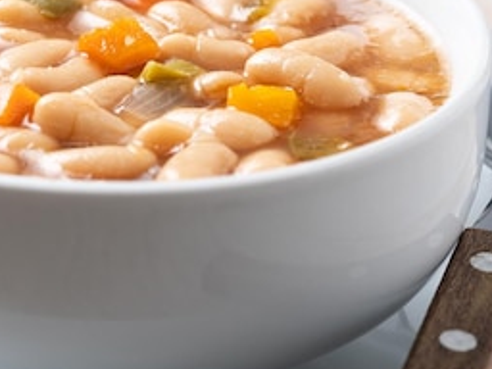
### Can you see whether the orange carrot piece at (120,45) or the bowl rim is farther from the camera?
The orange carrot piece.

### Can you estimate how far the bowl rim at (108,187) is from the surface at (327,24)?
0.106 m.

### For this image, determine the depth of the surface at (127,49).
0.493 m.

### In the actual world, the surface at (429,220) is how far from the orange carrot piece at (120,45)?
0.072 m.

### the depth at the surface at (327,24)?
0.516 m.

